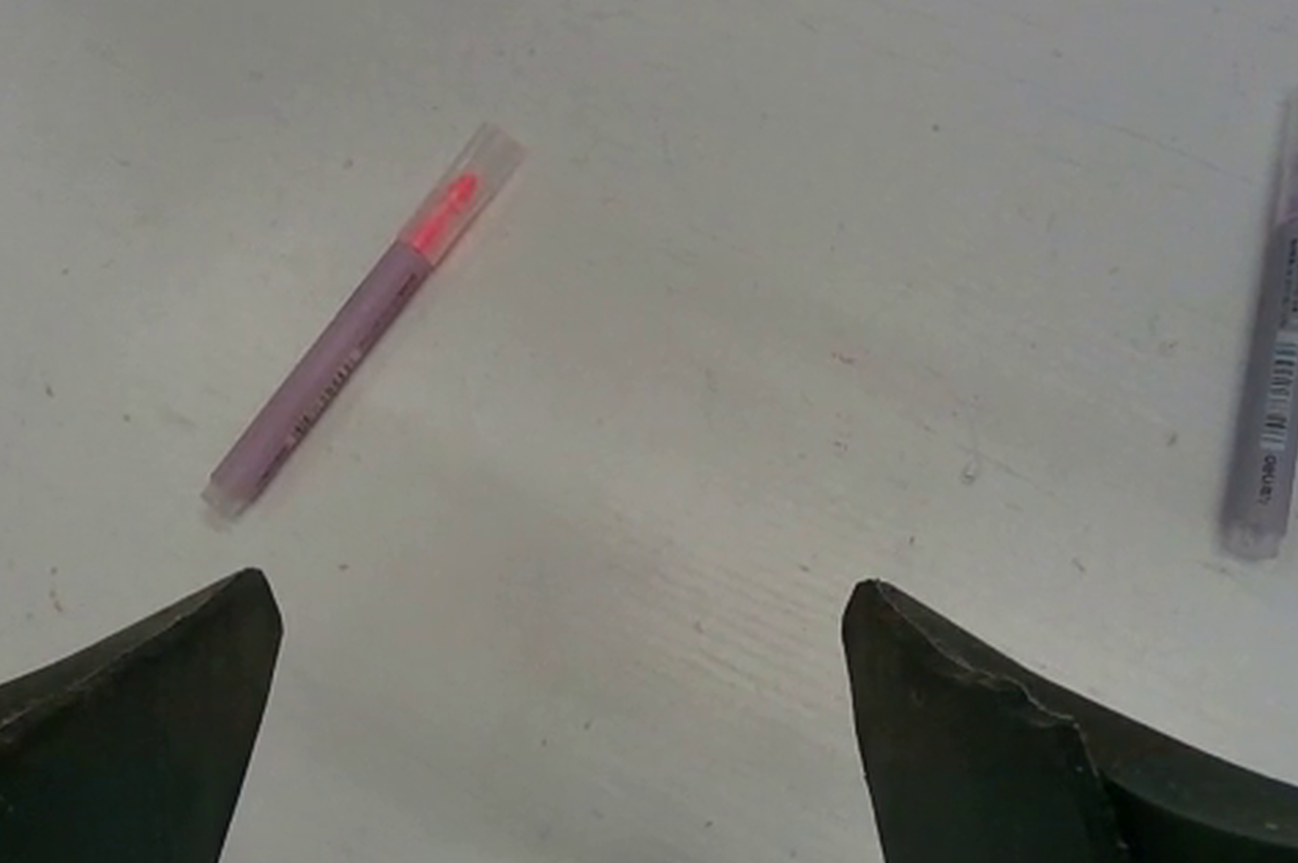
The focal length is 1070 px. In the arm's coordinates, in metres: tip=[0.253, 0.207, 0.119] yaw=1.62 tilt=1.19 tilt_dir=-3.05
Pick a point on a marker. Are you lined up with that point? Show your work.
Marker: at (487, 159)
Spot straight below the gripper: (626, 690)
Offset right in the image ≈ -0.035 m
Offset up in the image ≈ 0.136 m
Image right, in the arm's axes = (cos(yaw), sin(yaw)) = (cos(1.62), sin(1.62)) = (-0.049, 0.999)
Image up, in the arm's axes = (-sin(yaw), cos(yaw)) = (-0.999, -0.049)
Move = offset right × image right + offset up × image up = -0.035 × (-0.049, 0.999) + 0.136 × (-0.999, -0.049) = (-0.134, -0.042) m
Goal = tip + move = (0.253, 0.207) + (-0.134, -0.042) = (0.119, 0.165) m
Distance to move = √((-0.134)² + (-0.042)²) = 0.140 m
Lined up (within 0.02 m)? 0.140 ≥ 0.02, so no
